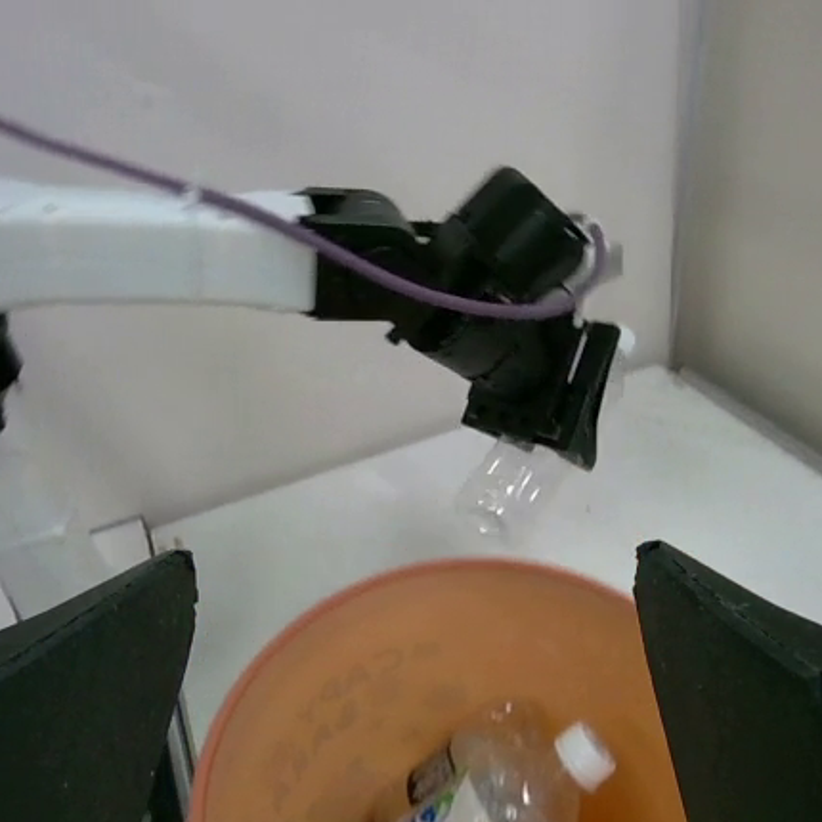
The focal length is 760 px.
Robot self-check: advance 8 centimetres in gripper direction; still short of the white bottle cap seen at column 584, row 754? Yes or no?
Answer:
no
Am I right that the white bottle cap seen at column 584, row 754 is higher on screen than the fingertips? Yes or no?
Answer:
no
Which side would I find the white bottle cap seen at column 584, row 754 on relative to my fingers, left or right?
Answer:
right
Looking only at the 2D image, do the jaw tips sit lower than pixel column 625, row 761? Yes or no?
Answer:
no
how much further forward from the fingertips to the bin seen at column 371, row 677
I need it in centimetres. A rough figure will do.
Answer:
11 centimetres
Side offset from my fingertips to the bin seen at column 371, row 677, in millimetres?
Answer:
35 millimetres left
